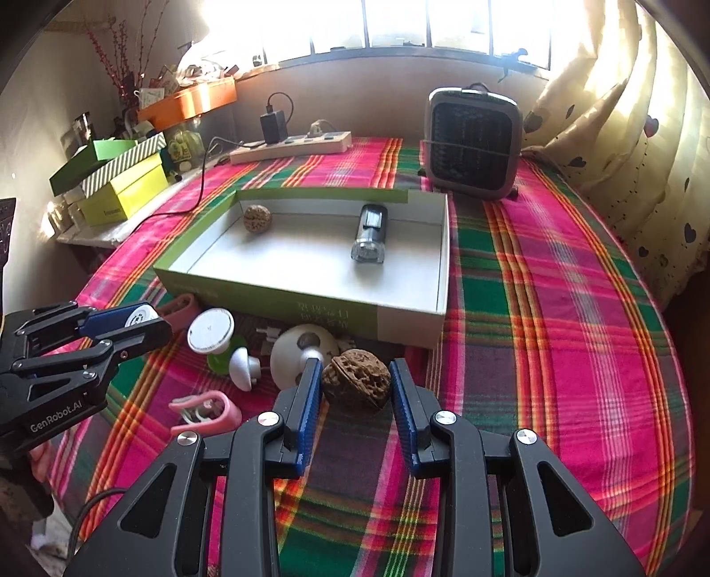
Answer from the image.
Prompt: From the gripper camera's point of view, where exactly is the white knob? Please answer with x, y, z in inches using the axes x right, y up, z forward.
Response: (-2.5, -1.5, 5.7)

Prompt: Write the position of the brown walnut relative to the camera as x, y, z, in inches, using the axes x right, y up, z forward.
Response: (0.1, -1.3, 4.1)

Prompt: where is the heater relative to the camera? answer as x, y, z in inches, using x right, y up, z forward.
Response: (5.3, 6.9, 9.9)

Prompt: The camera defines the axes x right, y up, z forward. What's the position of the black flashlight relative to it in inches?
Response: (0.6, 2.1, 8.6)

